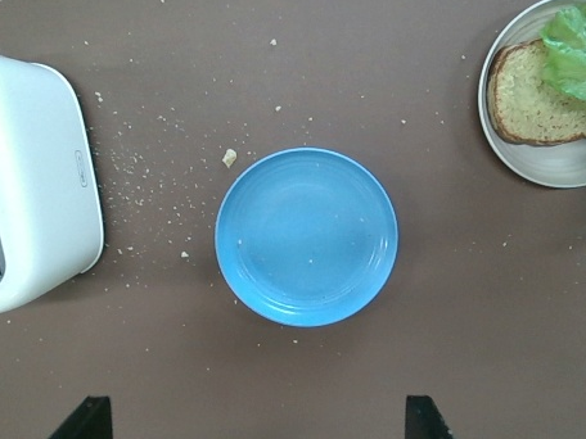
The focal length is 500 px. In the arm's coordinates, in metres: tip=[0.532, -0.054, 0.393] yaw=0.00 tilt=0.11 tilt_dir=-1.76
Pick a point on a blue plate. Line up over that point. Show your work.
Blue plate: at (309, 236)
Going straight down, the gripper lands at: (289, 206)
Error right in the image: about 0.020 m
Error up in the image: about -0.035 m
Image right, in the arm's axes = (cos(yaw), sin(yaw)) = (cos(0.00), sin(0.00)) = (1.000, 0.000)
Image up, in the arm's axes = (-sin(yaw), cos(yaw)) = (0.000, 1.000)
Move = error right * image right + error up * image up = 0.020 * (1.000, 0.000) + (-0.035) * (0.000, 1.000) = (0.020, -0.035) m
New position = tip + move = (0.532, -0.054) + (0.020, -0.035) = (0.552, -0.089) m
Length of the move = sqrt(0.020^2 + (-0.035)^2) = 0.040 m
Lined up before moving (within 0.02 m)? 0.040 >= 0.02, so no
